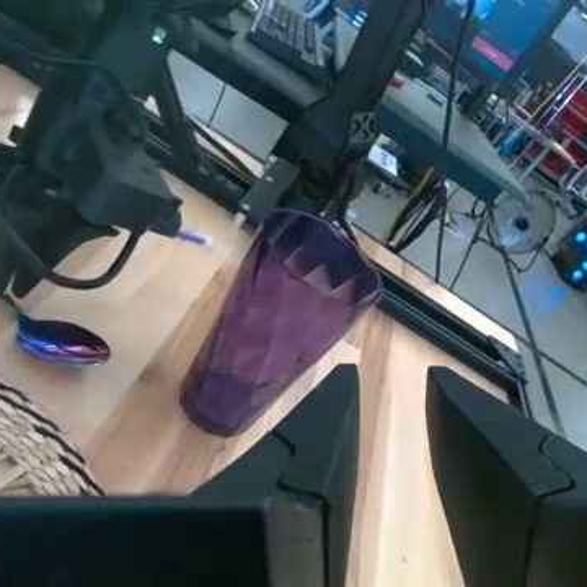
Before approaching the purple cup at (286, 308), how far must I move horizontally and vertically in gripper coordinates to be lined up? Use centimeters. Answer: 4.5 centimeters left, then 6.2 centimeters down.
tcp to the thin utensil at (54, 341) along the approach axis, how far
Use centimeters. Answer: 21.4 centimeters.
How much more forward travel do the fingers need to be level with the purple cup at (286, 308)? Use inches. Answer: 7.7 inches.
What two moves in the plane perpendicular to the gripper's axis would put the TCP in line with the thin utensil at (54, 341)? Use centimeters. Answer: 19.9 centimeters left, then 9.3 centimeters down.
